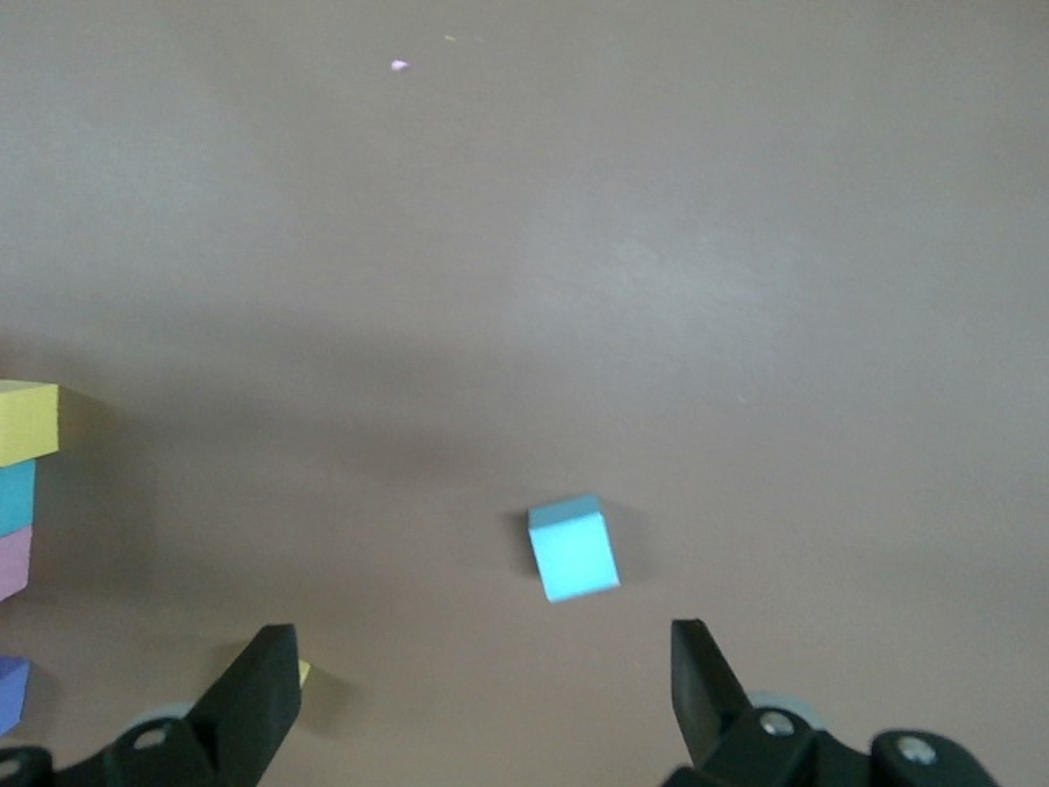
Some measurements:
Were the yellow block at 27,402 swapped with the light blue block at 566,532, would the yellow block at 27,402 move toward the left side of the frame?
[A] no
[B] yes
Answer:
[A]
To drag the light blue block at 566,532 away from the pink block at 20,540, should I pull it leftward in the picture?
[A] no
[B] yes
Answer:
[A]
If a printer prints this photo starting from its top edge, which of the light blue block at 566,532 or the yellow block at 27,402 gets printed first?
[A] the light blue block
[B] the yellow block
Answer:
[B]
